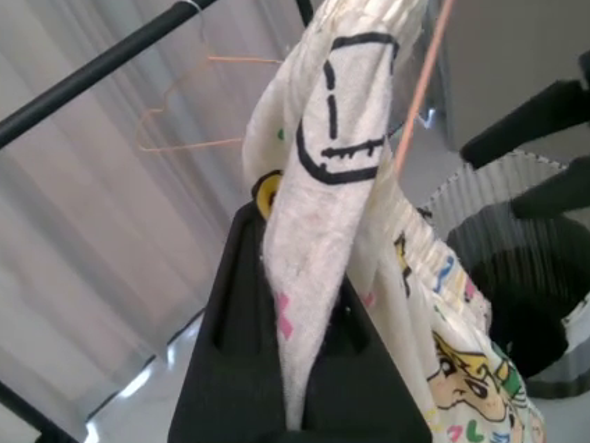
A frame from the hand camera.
A string stretched from the spot at pixel column 580, row 364 to the spot at pixel column 145, row 222 would measure 1.14 meters.
The estimated depth of the spot at pixel column 201, row 177 from the camera is 1.45 meters.
Measured in 3D, the distance from the spot at pixel column 509, row 236 to the spot at pixel column 483, row 38 is 0.73 meters.
Measured from the camera, the spot at pixel column 580, row 364 is 0.97 meters away.
From the viewpoint of this photo, the spot at pixel column 509, row 236 is 1.31 meters away.
In this image, the depth of the spot at pixel column 483, row 38 is roughly 1.62 meters.
Of the spot at pixel column 280, row 3 and the spot at pixel column 92, row 213, the lower depth value goes to the spot at pixel column 92, row 213.
